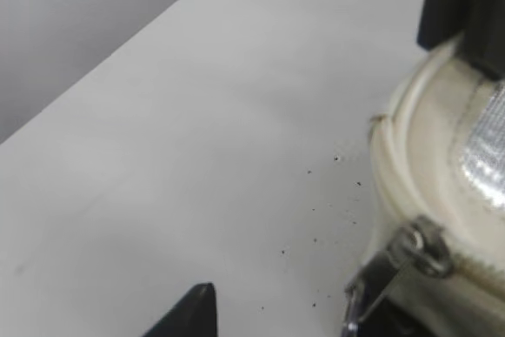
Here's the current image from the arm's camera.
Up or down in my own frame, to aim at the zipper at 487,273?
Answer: up
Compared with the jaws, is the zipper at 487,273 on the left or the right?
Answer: right
